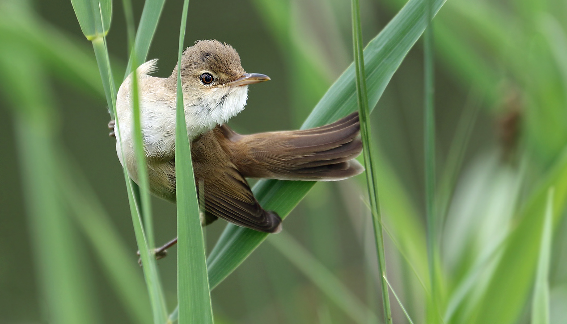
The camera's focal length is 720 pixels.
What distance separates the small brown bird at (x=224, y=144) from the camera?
About 29.7 cm
